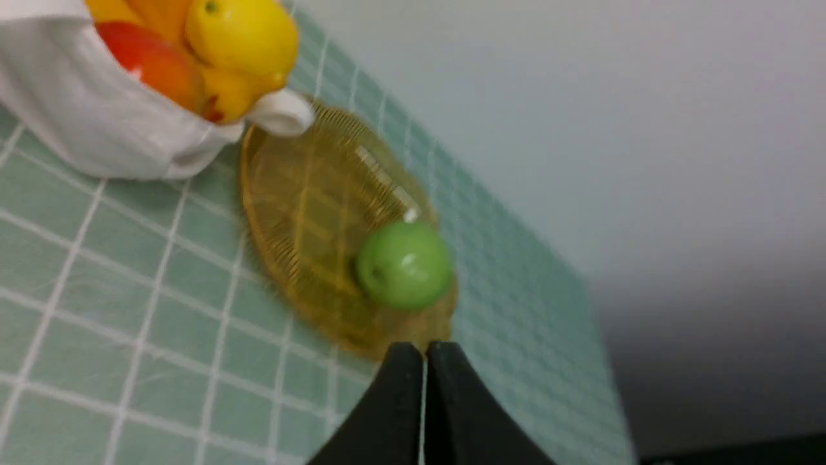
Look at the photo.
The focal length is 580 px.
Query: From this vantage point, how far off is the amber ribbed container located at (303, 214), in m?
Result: 0.407
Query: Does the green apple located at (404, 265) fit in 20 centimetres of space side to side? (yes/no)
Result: yes
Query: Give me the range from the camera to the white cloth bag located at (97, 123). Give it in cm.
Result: 27.2
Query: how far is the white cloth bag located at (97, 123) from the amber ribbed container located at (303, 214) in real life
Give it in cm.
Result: 15.6
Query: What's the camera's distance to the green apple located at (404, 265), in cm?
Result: 39.5
